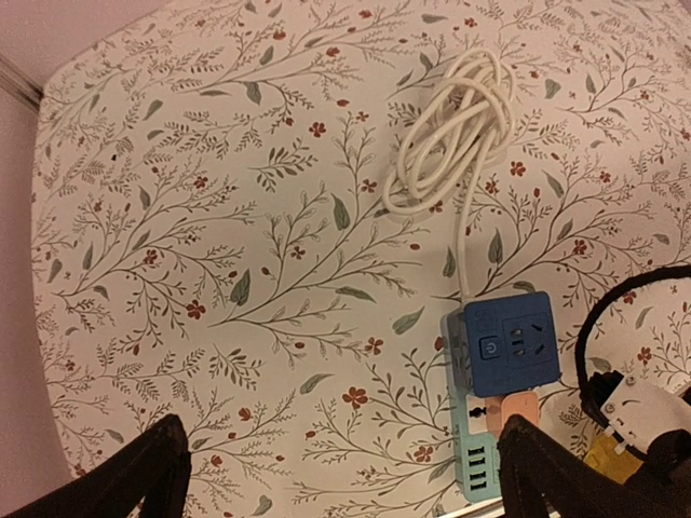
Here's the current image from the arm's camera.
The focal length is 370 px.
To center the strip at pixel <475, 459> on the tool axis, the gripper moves 10 cm to the right and 16 cm down.
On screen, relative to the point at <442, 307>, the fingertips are lower.
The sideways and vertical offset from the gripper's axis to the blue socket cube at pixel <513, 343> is 10 cm to the right and 5 cm down.
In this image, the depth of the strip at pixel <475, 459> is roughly 24 cm.
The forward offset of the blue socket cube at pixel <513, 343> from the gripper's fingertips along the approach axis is 10 cm.
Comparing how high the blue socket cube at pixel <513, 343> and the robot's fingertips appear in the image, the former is higher.
